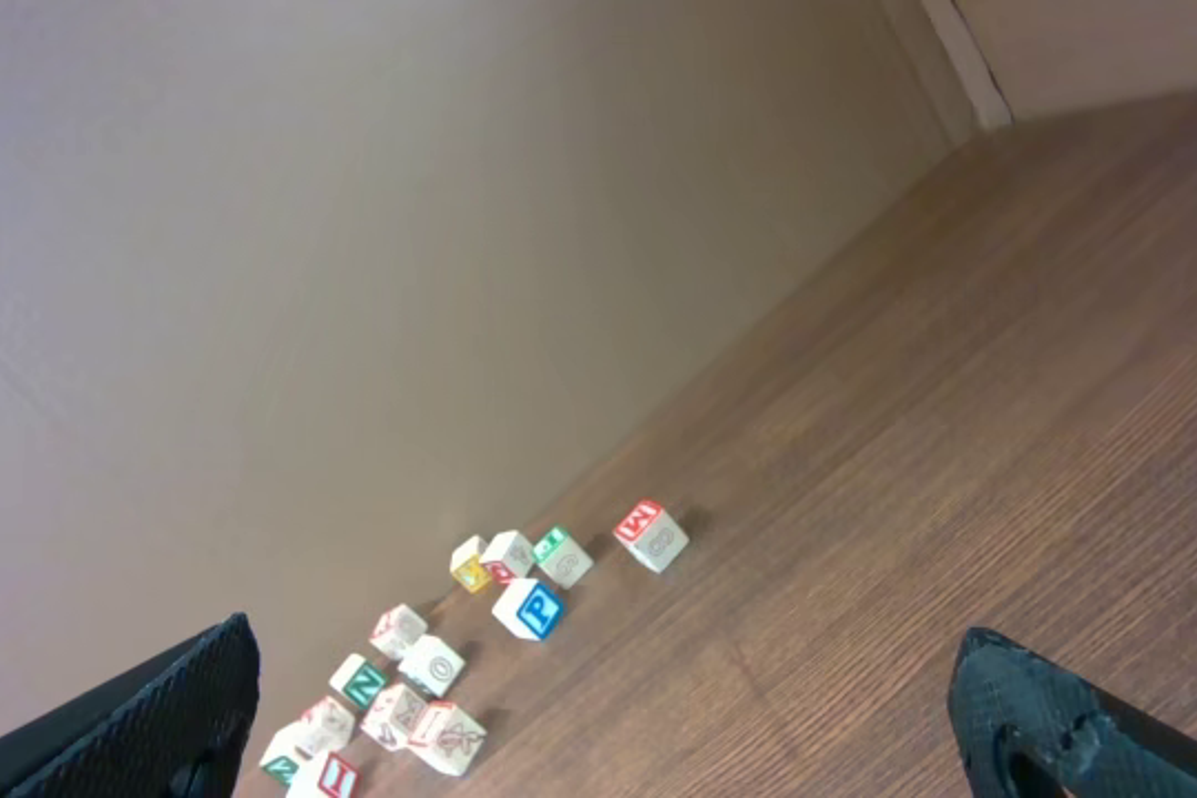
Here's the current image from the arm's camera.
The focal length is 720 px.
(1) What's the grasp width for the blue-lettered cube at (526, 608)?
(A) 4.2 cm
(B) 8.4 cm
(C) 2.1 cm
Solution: (A) 4.2 cm
